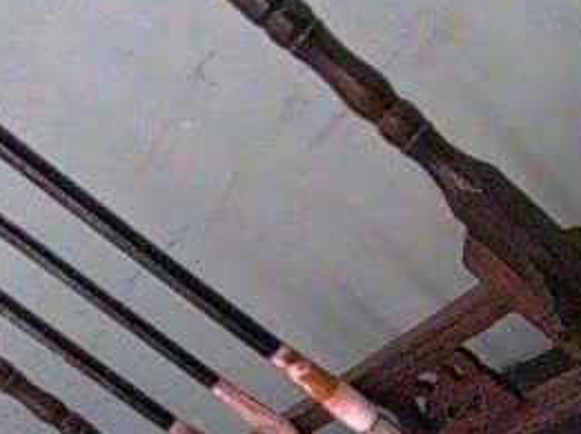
What is the distance between the camera and pixel x=350, y=306? Answer: 0.479 meters
Let me check the distance from pixel x=513, y=290 to pixel x=268, y=65. Answer: 0.180 meters
How far does the camera sit from pixel x=323, y=208? Answer: 0.438 meters
